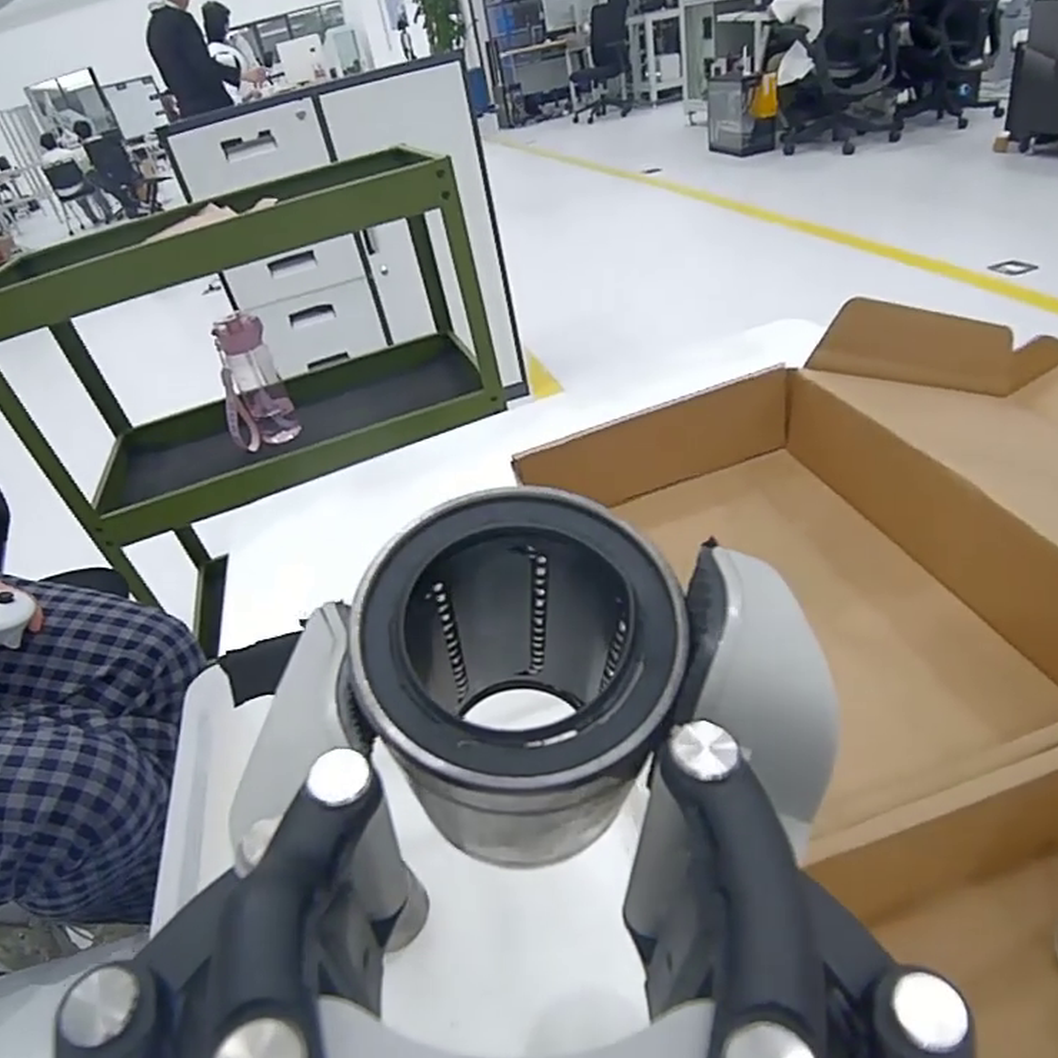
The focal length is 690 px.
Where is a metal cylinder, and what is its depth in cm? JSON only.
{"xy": [521, 797], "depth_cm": 9.6}
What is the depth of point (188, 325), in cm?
344.1
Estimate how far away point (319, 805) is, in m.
0.09
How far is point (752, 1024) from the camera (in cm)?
6.0
